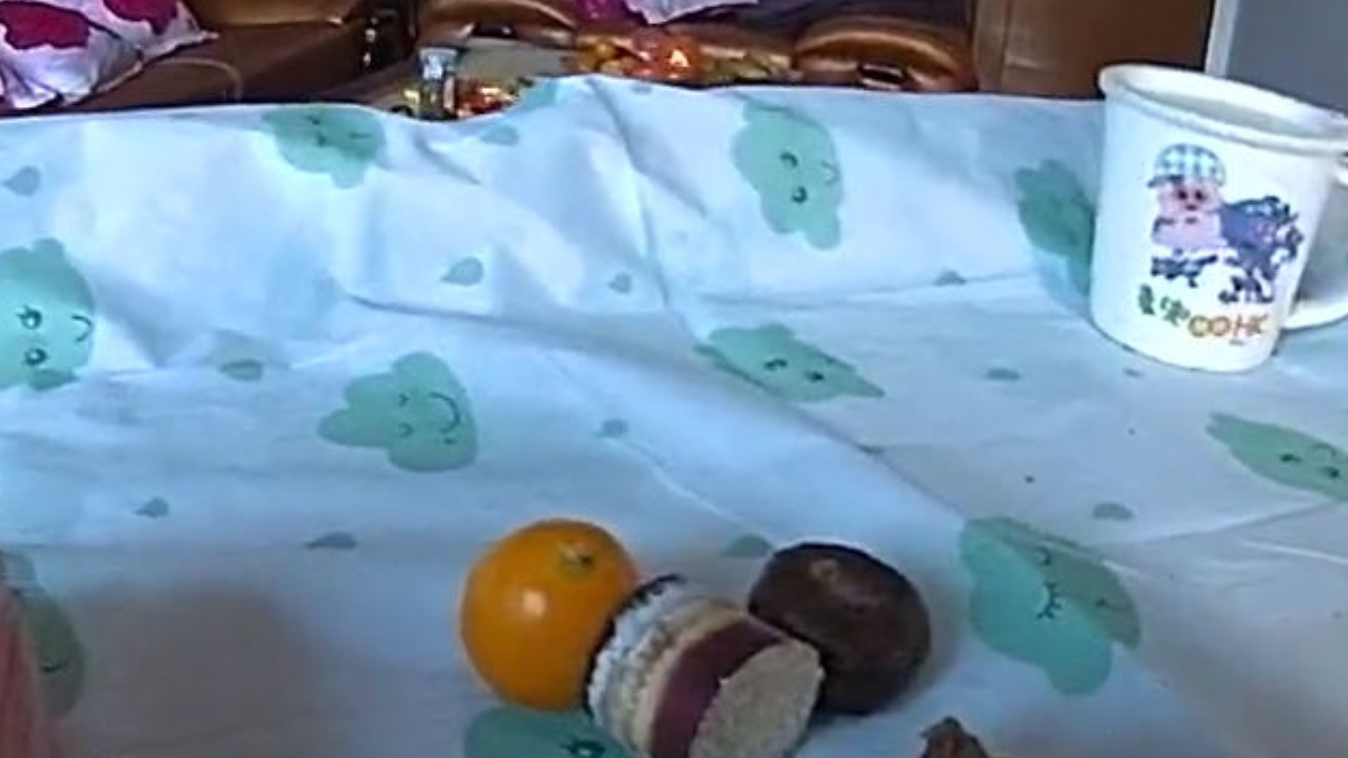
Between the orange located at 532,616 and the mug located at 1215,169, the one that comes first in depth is the orange.
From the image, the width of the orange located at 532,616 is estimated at 2.8 cm.
